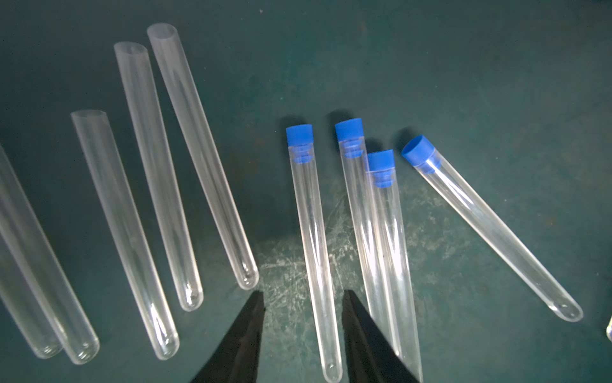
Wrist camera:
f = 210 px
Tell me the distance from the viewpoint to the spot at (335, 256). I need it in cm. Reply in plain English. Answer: From where the picture was taken, the spot at (335, 256) is about 14.1 centimetres away.
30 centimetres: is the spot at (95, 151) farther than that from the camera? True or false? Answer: False
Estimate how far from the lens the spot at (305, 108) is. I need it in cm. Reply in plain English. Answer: The spot at (305, 108) lies at roughly 12.9 centimetres from the camera.
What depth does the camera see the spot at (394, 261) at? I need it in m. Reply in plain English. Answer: The distance from the camera to the spot at (394, 261) is 0.136 metres.
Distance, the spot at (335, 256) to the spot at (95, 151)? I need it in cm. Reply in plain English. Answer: The vector from the spot at (335, 256) to the spot at (95, 151) has a length of 16.0 centimetres.
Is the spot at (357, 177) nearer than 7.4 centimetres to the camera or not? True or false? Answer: False
